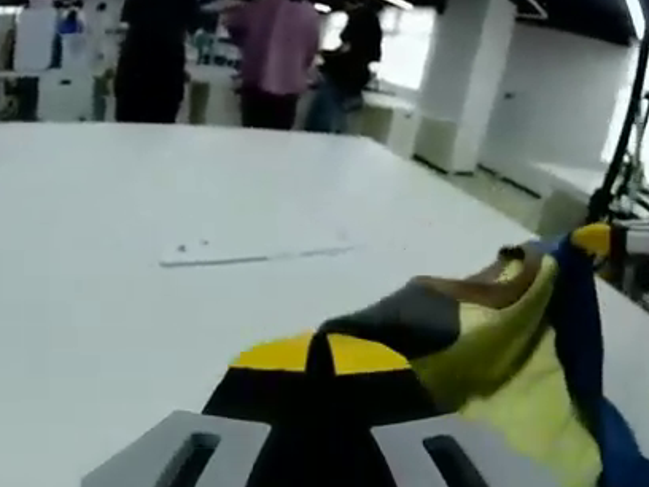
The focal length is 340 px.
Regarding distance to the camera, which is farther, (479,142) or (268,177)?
(479,142)

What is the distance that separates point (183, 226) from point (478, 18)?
15.755 ft

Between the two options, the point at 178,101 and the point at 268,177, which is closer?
the point at 268,177

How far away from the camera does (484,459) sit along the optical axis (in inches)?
2.05

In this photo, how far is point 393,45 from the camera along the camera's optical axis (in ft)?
16.332

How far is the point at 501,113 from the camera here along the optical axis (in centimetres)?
443.1

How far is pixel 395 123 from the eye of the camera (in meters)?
2.934

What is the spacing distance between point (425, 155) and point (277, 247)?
14.165 feet

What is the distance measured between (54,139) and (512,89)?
5.450 meters

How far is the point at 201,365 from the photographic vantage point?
0.831 feet

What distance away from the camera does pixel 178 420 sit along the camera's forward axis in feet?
0.221

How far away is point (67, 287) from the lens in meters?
0.266

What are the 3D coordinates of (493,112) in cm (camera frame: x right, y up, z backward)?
(265.9, 194.3, -449.1)

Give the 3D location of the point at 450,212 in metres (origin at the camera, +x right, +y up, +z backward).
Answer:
(0.270, 0.061, -0.687)

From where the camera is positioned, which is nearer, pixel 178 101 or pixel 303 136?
pixel 303 136

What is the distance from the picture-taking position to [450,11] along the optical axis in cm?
380.7

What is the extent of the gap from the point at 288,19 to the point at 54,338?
2088mm
